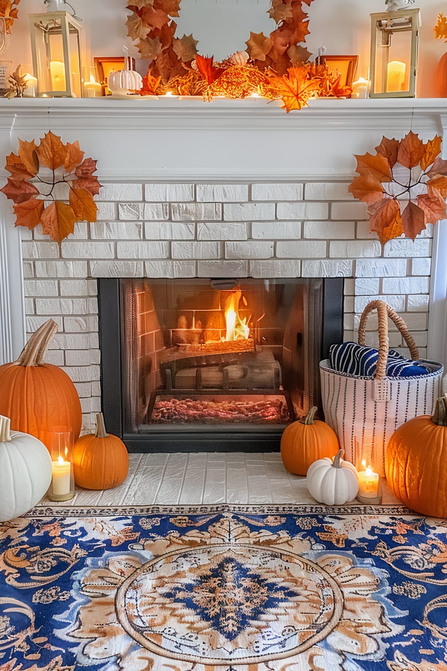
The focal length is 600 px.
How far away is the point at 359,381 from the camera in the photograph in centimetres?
217

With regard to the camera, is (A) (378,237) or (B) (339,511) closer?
(B) (339,511)

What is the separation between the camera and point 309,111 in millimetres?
2227

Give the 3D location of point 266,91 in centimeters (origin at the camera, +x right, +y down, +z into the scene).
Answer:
(16, -90, 221)

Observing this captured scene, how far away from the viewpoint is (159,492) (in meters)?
2.14

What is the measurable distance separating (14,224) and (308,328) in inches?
49.4

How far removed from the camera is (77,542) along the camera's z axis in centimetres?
180

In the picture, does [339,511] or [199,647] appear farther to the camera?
[339,511]

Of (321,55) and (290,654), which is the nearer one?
(290,654)

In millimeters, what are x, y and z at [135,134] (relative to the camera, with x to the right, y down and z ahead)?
(-339, -770, 2299)

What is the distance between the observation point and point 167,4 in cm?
228

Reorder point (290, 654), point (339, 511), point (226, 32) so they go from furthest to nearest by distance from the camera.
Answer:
point (226, 32), point (339, 511), point (290, 654)

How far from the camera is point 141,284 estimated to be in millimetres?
2502

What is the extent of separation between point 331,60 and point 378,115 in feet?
1.00

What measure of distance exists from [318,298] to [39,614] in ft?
5.11

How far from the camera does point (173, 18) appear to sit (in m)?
2.35

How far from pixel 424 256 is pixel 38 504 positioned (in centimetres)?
173

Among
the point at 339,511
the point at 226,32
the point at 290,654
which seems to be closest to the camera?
the point at 290,654

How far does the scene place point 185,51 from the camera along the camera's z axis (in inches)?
91.6

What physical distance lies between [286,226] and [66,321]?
973 millimetres

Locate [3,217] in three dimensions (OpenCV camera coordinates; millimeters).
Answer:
(-867, -465, 2364)

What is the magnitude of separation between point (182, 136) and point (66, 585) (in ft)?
5.29

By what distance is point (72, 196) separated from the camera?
7.60ft
